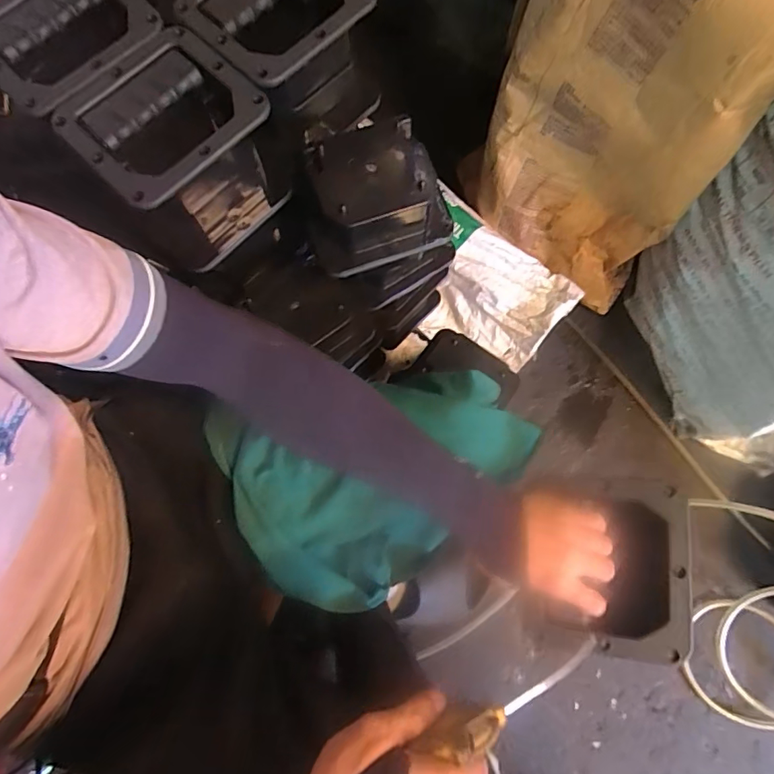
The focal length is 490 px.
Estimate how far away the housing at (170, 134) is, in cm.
47.7
